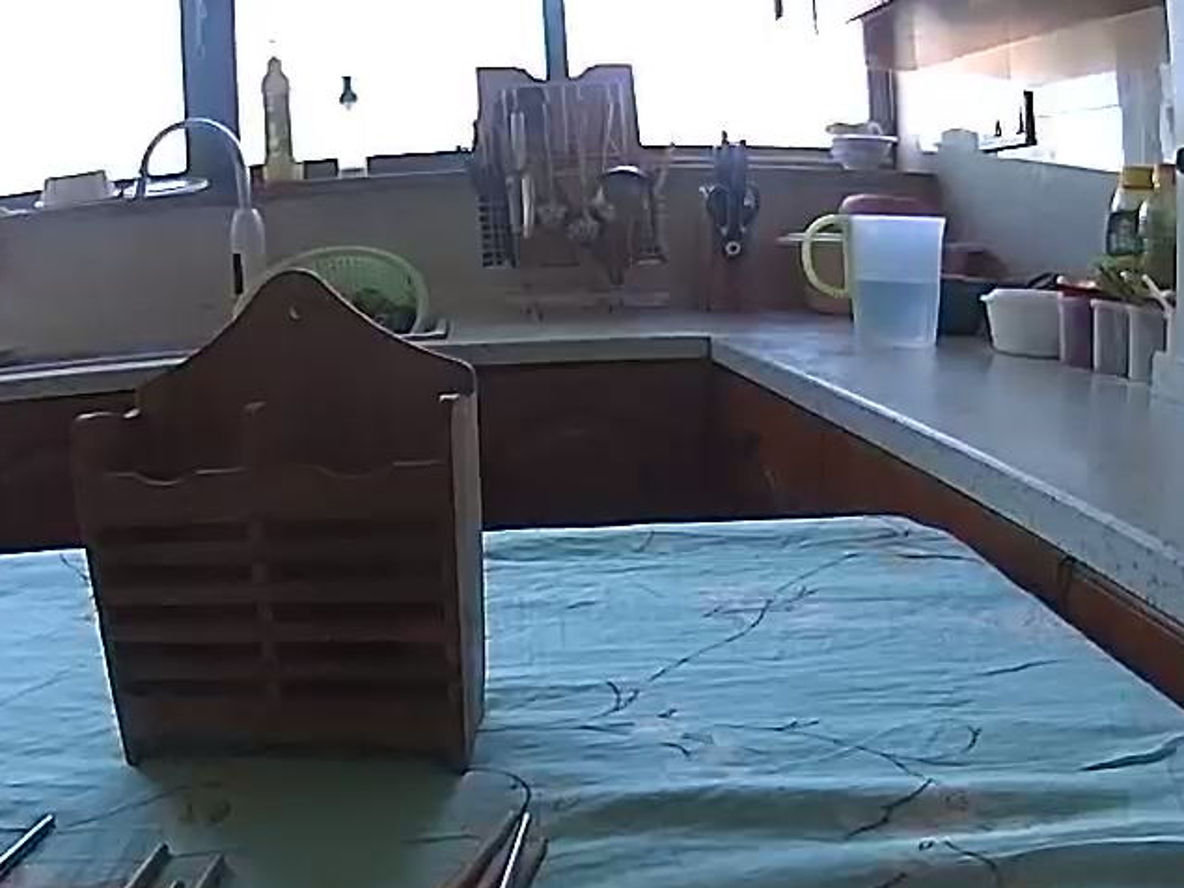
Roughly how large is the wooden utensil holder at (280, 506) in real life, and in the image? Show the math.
Actual span: about 18.0 cm
Opposite edges: (277, 277), (277, 749)
Span in the image = 749 - 277 = 472 px
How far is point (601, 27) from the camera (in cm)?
220.2
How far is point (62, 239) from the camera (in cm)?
205.5
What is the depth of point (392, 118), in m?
2.22
